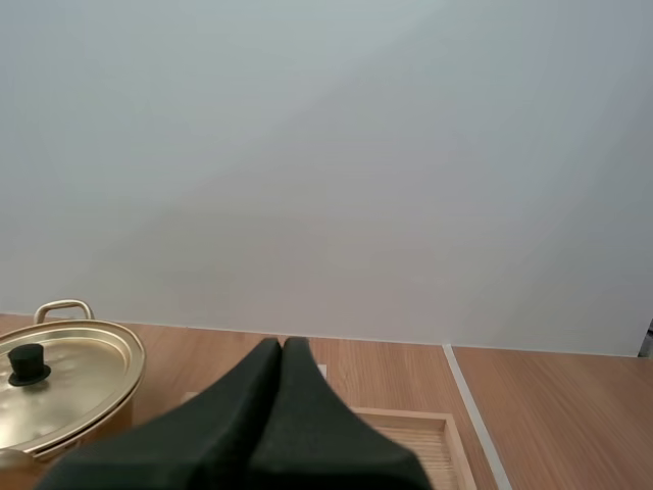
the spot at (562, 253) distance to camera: 18.7 in.
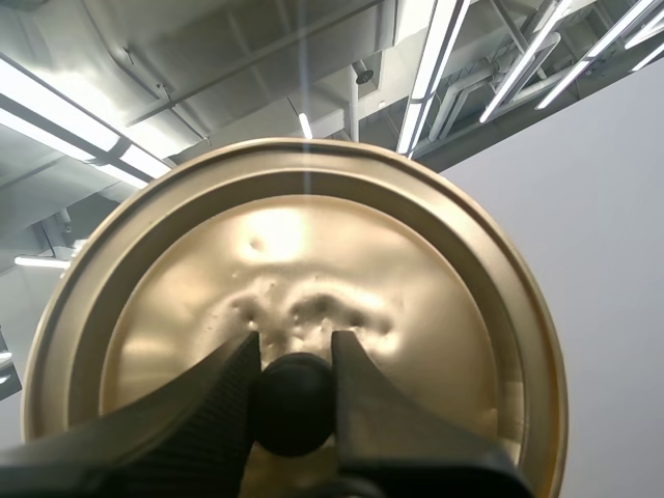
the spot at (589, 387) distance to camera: 17.1 in.
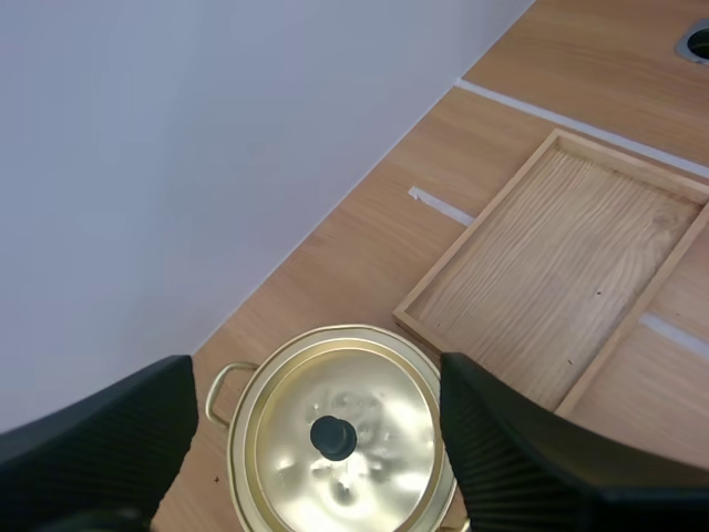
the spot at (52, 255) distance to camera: 11.2 in.
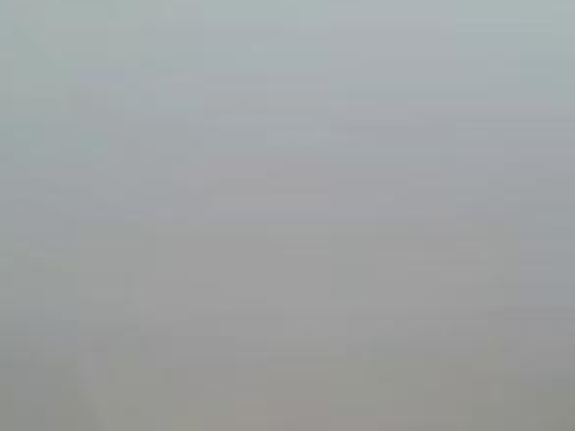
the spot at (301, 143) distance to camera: 20.1 in.
